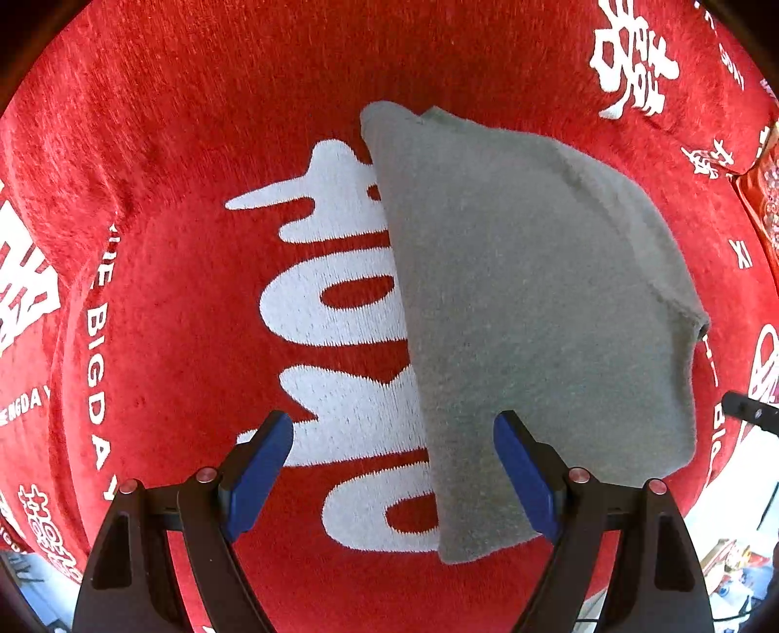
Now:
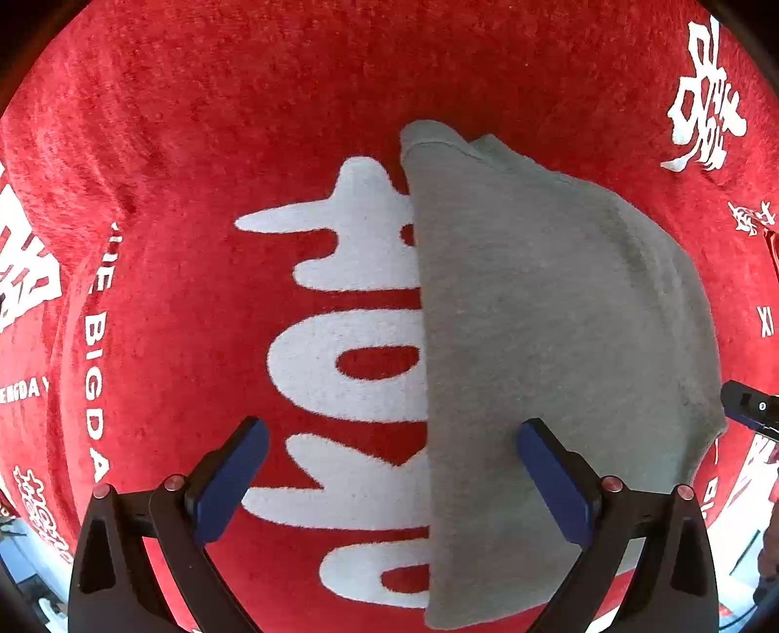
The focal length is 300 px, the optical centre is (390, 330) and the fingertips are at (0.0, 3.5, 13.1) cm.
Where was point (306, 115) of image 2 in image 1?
[280, 106]
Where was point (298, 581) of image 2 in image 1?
[300, 534]
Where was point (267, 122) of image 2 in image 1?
[248, 116]
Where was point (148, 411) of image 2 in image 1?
[148, 380]
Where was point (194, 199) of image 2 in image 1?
[186, 192]
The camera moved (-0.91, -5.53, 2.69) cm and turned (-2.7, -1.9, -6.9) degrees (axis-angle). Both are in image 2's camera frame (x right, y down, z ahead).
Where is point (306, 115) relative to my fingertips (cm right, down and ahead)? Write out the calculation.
In image 1: (280, 106)
Lens distortion: too large to triangulate
Depth by eye ≈ 19.5 cm
Right of the camera ≈ -7.0 cm
Down from the camera ≈ -17.9 cm
Offset = (right, down, depth) - fingertips = (-7.0, -17.9, 19.5) - (0.0, 3.5, 13.1) = (-7.0, -21.4, 6.4) cm
Between the fingers? no
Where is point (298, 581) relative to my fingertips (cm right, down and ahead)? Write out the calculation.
In image 1: (300, 534)
Lens distortion: too large to triangulate
Depth by eye ≈ 15.0 cm
Right of the camera ≈ -6.6 cm
Down from the camera ≈ 17.9 cm
Offset = (right, down, depth) - fingertips = (-6.6, 17.9, 15.0) - (0.0, 3.5, 13.1) = (-6.6, 14.4, 1.9) cm
Between the fingers? no
